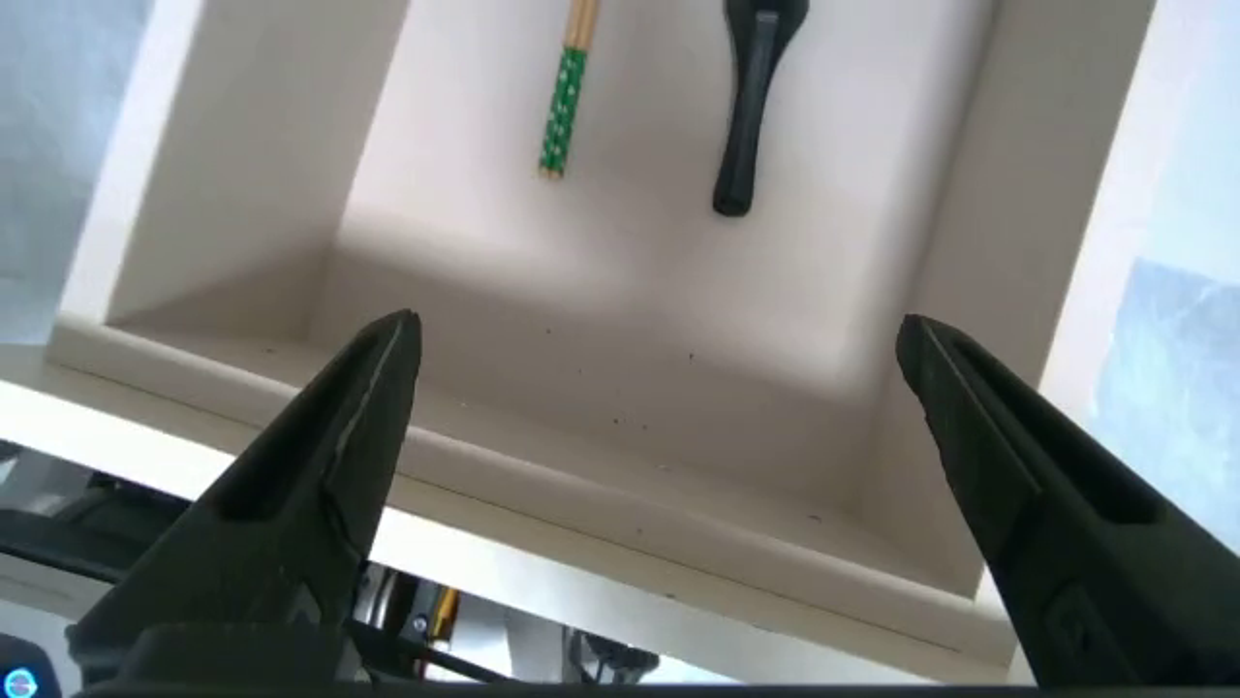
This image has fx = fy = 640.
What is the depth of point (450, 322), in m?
0.37
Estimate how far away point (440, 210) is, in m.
0.37
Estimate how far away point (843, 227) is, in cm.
36.0
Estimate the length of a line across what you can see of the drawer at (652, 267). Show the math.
True size: about 35.1 cm
Endpoints: (105, 165), (1055, 343)
Size in pixels = sqrt((1055 - 105)^2 + (343 - 165)^2) = 967 px
